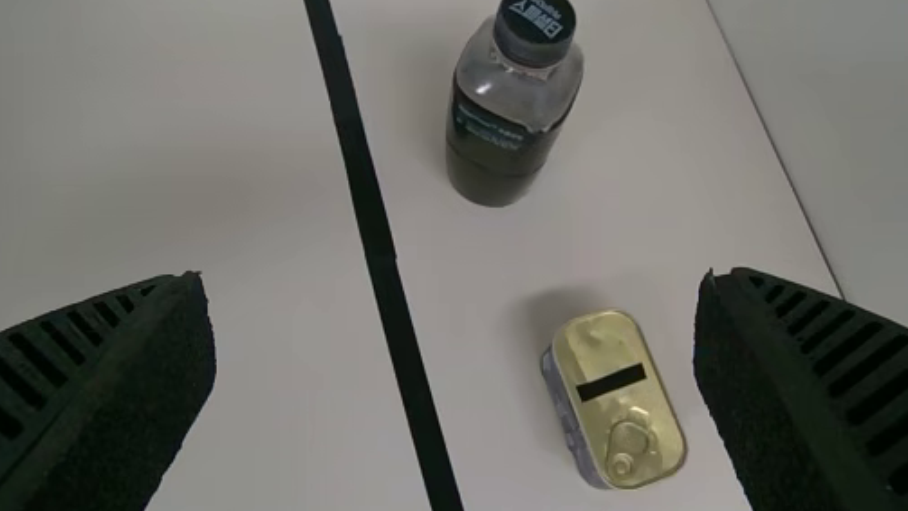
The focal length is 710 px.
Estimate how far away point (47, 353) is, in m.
0.088
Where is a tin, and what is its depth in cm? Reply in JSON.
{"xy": [616, 399], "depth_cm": 40.8}
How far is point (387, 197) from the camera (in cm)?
47.7
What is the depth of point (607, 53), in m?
0.553
